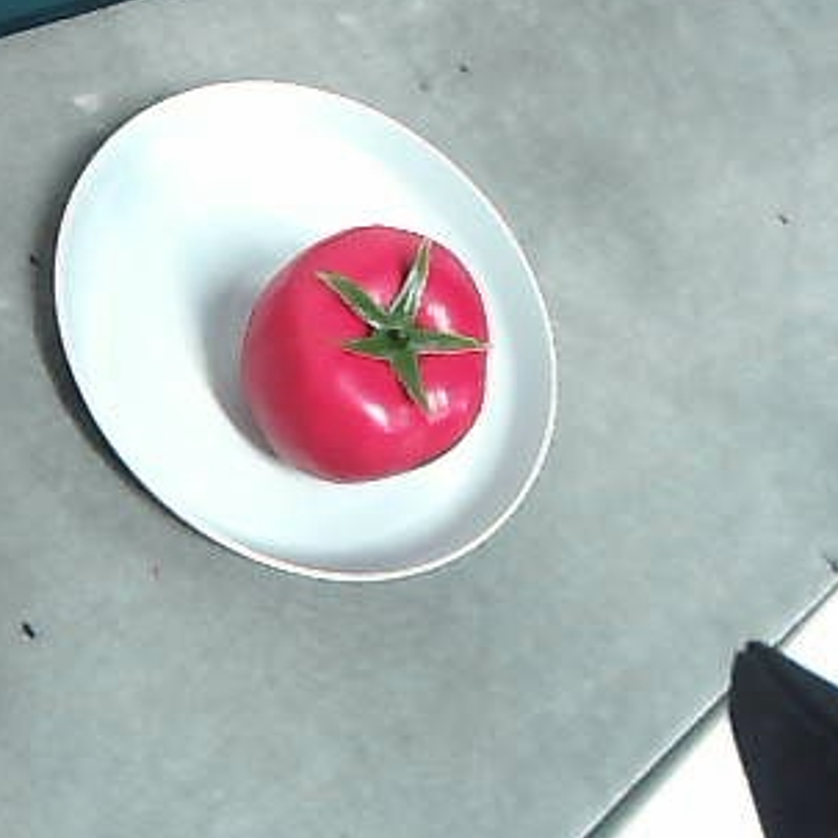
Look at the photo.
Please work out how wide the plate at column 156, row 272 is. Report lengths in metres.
0.189
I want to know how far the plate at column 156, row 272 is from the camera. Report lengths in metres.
0.430
